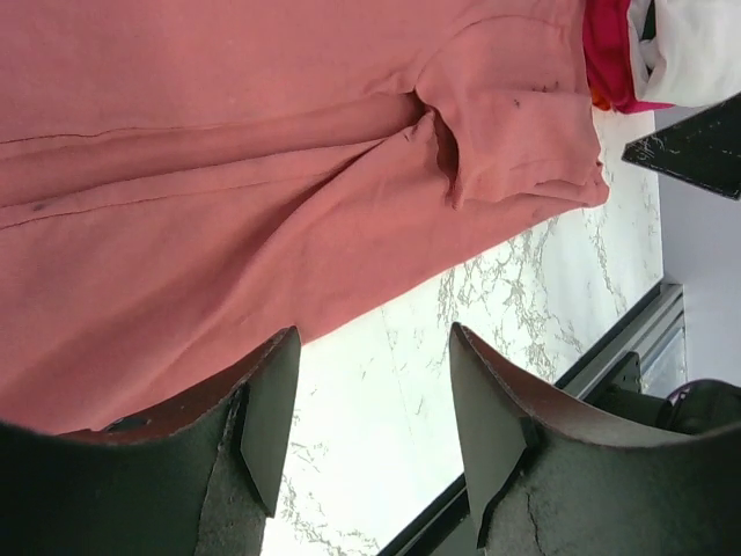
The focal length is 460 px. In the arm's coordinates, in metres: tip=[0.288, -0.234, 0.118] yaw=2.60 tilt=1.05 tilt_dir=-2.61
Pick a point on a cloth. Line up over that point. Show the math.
Cloth: pixel (229, 173)
Spot straight below the gripper: (242, 315)
Gap right in the picture: about -0.007 m
Gap up in the picture: about 0.070 m
Picture right, in the arm's axes = (cos(yaw), sin(yaw)) = (cos(2.60), sin(2.60)) = (-0.857, 0.516)
Picture up, in the arm's axes = (-sin(yaw), cos(yaw)) = (-0.516, -0.857)
Move = gap right * picture right + gap up * picture up = -0.007 * (-0.857, 0.516) + 0.070 * (-0.516, -0.857) = (-0.030, -0.064) m
Goal = tip + move = (0.288, -0.234) + (-0.030, -0.064) = (0.258, -0.298) m
Length of the move = sqrt((-0.030)^2 + (-0.064)^2) = 0.071 m
Lined up to begin with (within 0.02 m)? 0.071 >= 0.02, so no
